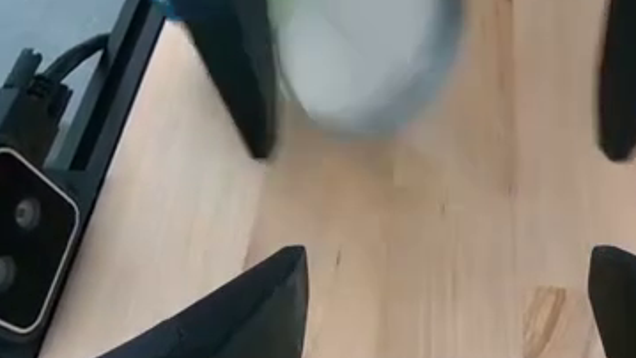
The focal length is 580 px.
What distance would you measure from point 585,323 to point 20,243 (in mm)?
171

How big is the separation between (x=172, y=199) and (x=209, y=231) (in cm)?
2.0

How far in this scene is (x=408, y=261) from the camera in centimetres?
19.2

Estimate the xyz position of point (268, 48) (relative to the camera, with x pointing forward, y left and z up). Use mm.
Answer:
(104, 8, 23)

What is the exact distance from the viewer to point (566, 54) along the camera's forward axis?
0.751ft

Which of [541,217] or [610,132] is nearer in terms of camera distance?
[610,132]

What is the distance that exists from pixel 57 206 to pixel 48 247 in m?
0.013

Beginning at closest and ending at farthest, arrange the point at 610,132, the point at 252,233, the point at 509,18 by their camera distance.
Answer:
the point at 610,132 < the point at 252,233 < the point at 509,18

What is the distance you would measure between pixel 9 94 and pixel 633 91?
18.1 cm

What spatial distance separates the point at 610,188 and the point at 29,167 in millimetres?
189

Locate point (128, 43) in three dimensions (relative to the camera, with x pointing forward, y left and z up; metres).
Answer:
(0.252, 0.078, 0.057)

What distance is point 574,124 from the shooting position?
0.211 m

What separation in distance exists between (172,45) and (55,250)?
0.328 ft

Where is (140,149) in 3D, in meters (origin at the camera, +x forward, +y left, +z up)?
(0.225, 0.064, 0.011)

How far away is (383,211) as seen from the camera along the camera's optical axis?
0.662 ft

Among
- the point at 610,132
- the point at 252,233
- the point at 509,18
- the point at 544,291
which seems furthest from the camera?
the point at 509,18

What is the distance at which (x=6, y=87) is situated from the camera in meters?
0.196

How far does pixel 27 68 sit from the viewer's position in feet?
0.654

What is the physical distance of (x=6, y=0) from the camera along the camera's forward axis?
4.824 feet

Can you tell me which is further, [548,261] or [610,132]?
[548,261]

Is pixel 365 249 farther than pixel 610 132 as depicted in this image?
Yes

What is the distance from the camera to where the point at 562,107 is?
0.216m

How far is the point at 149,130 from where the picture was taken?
229 millimetres
